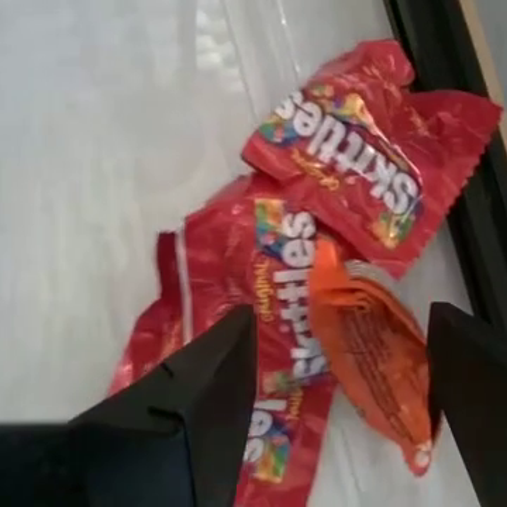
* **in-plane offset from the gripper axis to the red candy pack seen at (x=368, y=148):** right: 1 centimeter / up: 4 centimeters
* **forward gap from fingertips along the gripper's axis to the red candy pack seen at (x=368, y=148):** 5 centimeters
